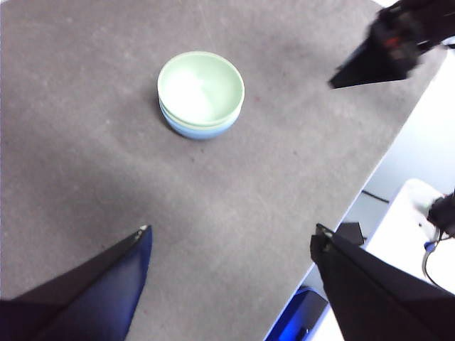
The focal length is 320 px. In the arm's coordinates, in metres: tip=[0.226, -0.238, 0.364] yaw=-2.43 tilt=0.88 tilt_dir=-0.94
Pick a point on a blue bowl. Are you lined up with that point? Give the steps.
Blue bowl: pixel (192, 133)
Spot straight below the gripper: (209, 320)
Gap right in the picture: about -0.039 m
Gap up in the picture: about 0.278 m
Picture right, in the arm's axes = (cos(yaw), sin(yaw)) = (cos(-2.43), sin(-2.43)) = (-0.757, -0.653)
Picture up, in the arm's axes = (-sin(yaw), cos(yaw)) = (0.653, -0.757)
Move = gap right * picture right + gap up * picture up = -0.039 * (-0.757, -0.653) + 0.278 * (0.653, -0.757) = (0.211, -0.185) m
Goal = tip + move = (0.226, -0.238) + (0.211, -0.185) = (0.437, -0.423) m
Length of the move = sqrt(0.211^2 + (-0.185)^2) = 0.281 m
Lined up (within 0.02 m)? 0.281 >= 0.02, so no
